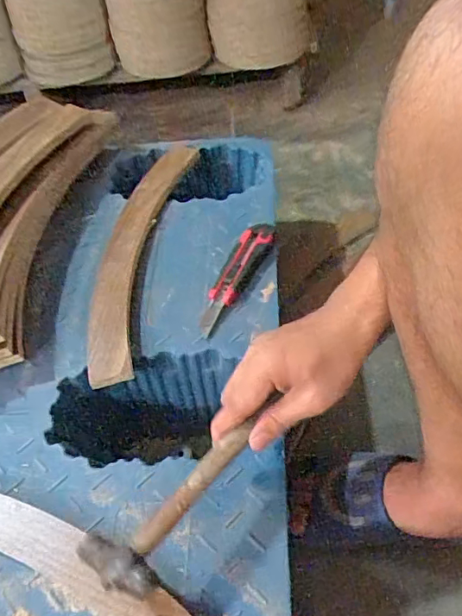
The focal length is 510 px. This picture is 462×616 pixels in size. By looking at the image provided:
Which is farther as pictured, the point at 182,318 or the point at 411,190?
the point at 182,318

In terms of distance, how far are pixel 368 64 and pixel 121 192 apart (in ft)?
2.312

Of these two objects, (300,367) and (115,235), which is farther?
(115,235)

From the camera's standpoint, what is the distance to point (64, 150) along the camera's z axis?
0.788m

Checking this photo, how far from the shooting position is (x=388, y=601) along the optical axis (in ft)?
1.650

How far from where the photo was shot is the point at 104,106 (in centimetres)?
120.7

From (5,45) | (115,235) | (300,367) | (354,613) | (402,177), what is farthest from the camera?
(5,45)

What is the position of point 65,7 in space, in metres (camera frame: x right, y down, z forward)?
(-0.279, -0.505, 0.997)

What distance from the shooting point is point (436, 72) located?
232 mm

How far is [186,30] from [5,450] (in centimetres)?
85.6

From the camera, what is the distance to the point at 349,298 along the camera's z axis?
1.454ft

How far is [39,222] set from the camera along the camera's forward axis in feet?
2.353

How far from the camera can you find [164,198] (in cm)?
78.7

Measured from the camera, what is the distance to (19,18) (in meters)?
1.008

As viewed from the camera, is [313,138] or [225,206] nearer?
[225,206]

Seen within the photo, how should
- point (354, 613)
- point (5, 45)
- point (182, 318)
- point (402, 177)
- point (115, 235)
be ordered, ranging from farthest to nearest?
point (5, 45)
point (115, 235)
point (182, 318)
point (354, 613)
point (402, 177)

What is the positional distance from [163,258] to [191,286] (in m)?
0.058

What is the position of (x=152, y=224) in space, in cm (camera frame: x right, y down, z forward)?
(-10.3, -10.6, 72.8)

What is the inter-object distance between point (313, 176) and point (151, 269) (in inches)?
18.82

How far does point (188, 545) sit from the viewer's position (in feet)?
1.418

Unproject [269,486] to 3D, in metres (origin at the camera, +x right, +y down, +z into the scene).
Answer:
(0.038, 0.172, 0.467)

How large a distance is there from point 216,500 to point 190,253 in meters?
0.348
